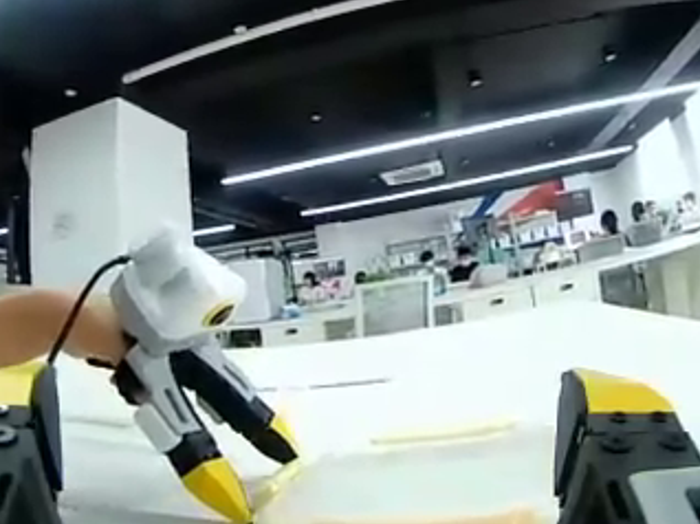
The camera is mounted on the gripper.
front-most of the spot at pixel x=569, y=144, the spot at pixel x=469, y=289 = The spot at pixel x=469, y=289.
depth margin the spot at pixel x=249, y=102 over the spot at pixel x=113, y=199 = 0.74 m.
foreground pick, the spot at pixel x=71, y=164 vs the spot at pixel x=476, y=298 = The spot at pixel x=476, y=298.
